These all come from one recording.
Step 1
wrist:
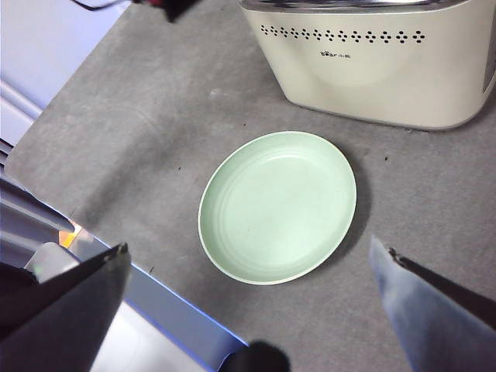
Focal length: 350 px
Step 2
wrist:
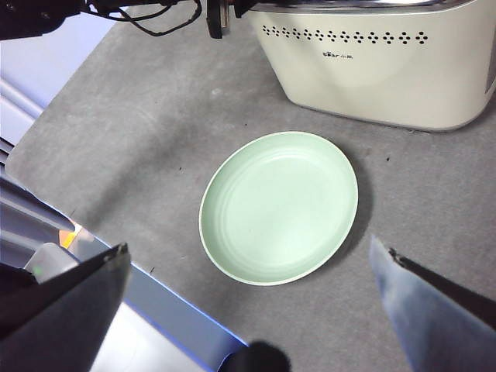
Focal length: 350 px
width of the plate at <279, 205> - 198 mm
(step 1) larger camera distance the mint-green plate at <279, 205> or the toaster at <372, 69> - The mint-green plate
